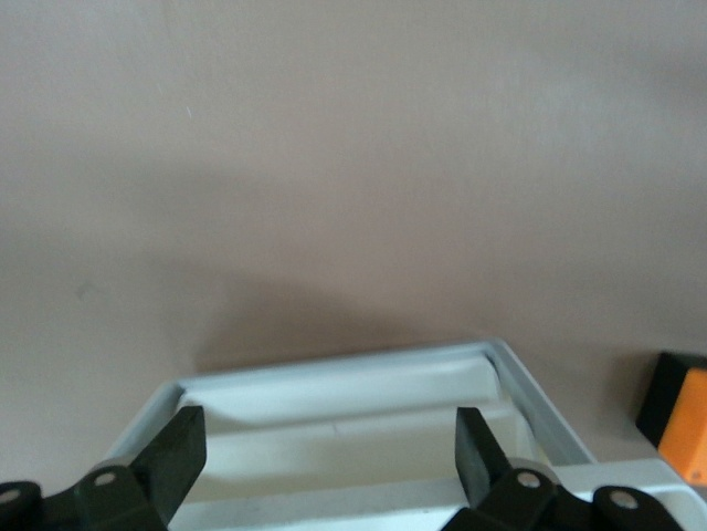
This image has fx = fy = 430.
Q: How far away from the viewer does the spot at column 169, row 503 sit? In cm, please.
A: The depth is 12.1 cm.
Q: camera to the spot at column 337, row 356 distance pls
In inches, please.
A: I'd say 14.3 in.
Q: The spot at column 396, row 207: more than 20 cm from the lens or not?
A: yes
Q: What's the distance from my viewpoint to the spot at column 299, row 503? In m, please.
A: It's 0.182 m away.
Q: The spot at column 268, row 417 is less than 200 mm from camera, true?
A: no
